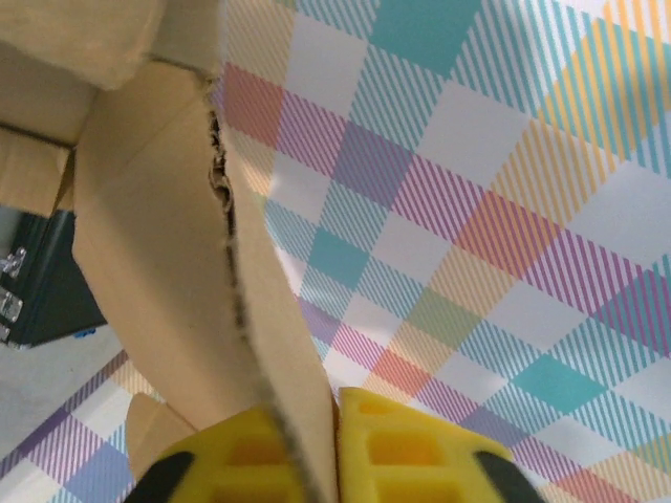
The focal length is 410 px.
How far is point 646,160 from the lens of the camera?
356 mm

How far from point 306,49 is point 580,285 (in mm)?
400

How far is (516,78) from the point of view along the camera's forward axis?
1.204ft

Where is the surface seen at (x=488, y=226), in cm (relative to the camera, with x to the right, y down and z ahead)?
(18.1, -3.0, 46.9)

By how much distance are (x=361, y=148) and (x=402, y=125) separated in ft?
0.20

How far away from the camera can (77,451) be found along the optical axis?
73.4 cm

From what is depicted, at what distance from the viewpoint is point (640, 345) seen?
465 mm

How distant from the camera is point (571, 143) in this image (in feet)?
1.24

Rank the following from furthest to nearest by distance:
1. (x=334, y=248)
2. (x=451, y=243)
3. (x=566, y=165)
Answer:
(x=334, y=248), (x=451, y=243), (x=566, y=165)

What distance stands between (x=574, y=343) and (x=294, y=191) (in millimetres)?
413

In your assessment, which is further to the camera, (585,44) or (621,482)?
(621,482)

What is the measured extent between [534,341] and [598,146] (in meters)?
0.27

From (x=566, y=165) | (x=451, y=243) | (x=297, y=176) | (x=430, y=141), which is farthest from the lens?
(x=297, y=176)

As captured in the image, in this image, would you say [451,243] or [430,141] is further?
[451,243]

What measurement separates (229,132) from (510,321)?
0.46 metres

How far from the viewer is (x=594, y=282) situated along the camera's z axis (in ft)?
1.47

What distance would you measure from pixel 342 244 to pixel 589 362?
354 millimetres

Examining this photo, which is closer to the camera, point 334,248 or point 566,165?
point 566,165

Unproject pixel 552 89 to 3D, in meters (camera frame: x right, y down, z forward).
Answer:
(0.196, -0.144, 0.359)

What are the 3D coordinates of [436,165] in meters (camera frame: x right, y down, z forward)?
(0.118, -0.097, 0.454)

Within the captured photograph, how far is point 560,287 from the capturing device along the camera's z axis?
0.47 meters

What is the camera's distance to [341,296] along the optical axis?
67.1cm

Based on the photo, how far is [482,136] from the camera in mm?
413
